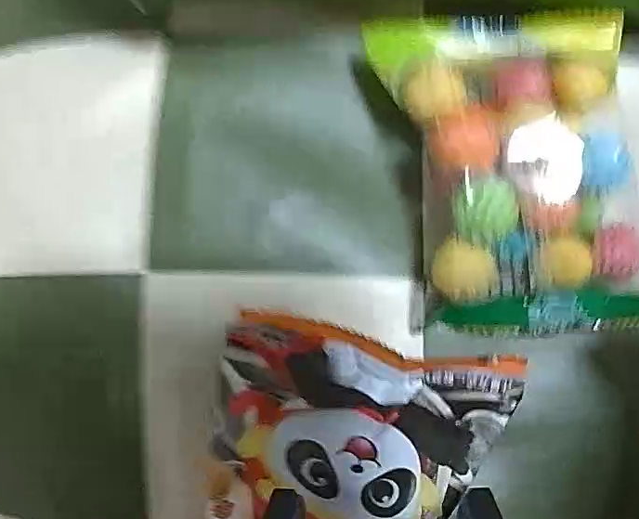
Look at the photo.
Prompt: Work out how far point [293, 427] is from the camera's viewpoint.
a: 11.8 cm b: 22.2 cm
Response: a: 11.8 cm

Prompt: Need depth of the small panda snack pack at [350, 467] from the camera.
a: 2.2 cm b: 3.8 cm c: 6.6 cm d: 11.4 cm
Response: d: 11.4 cm

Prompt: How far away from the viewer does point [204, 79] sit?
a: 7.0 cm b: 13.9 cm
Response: b: 13.9 cm

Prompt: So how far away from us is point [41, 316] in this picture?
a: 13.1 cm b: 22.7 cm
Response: a: 13.1 cm

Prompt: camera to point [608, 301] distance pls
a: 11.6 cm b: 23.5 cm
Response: a: 11.6 cm

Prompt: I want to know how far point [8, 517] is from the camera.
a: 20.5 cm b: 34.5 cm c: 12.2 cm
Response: c: 12.2 cm

